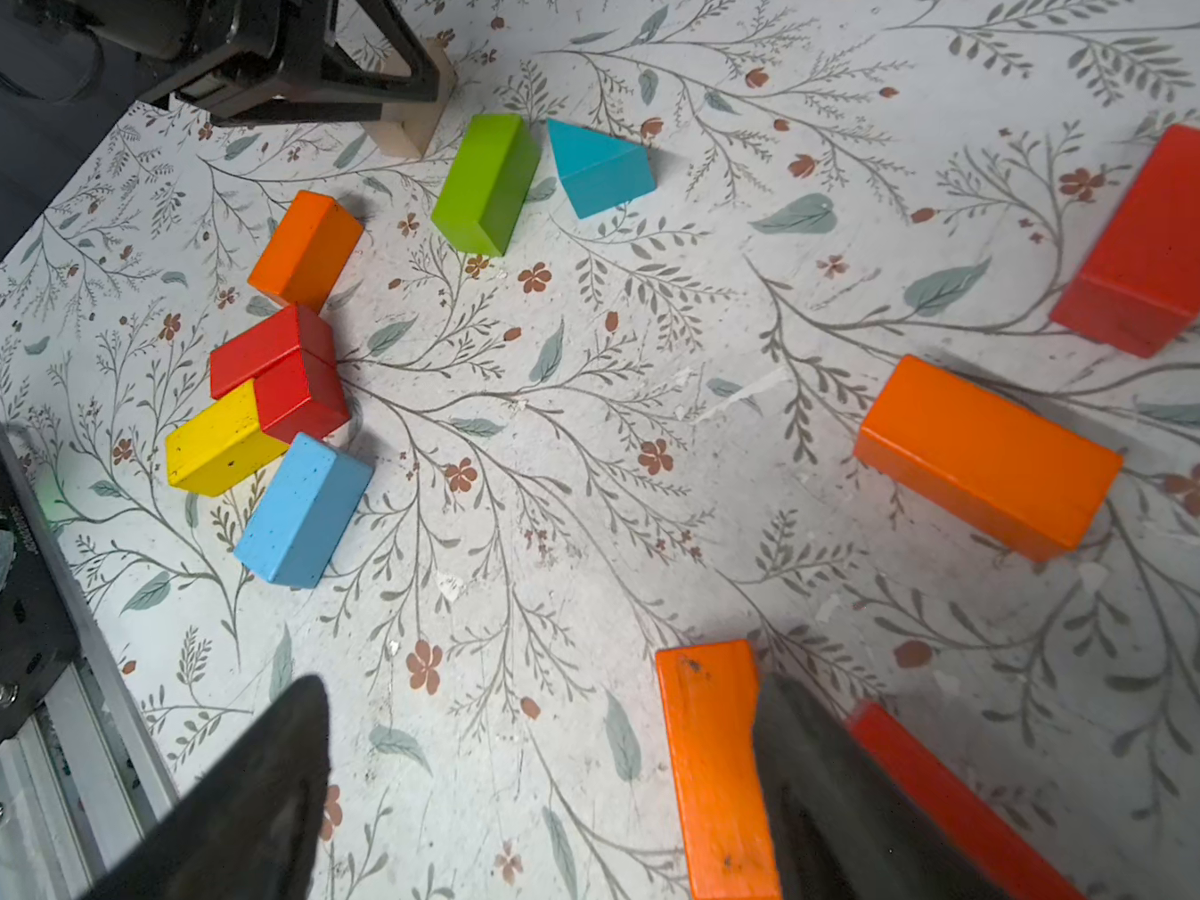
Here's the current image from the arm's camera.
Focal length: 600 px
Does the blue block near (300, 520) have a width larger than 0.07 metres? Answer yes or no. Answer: no
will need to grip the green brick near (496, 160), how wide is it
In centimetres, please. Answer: 4 centimetres
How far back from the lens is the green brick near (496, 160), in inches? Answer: 12 inches
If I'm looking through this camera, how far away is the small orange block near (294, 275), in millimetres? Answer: 322 millimetres
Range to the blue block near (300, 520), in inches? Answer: 10 inches
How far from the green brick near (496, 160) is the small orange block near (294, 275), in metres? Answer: 0.12 metres
